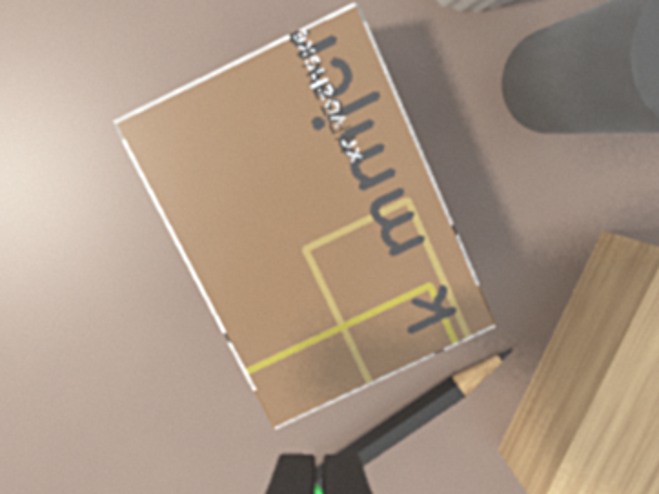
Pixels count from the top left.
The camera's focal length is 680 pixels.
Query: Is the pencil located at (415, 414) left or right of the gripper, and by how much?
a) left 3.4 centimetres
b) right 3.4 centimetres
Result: b
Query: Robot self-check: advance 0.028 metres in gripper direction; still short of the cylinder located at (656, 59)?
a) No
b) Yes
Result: b
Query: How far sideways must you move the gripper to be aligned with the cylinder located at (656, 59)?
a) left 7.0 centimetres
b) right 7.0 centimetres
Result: b
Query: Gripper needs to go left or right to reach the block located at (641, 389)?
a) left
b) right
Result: b
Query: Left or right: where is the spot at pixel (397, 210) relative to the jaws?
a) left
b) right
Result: b
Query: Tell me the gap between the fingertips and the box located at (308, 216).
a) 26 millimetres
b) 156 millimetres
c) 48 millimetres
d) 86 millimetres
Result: d
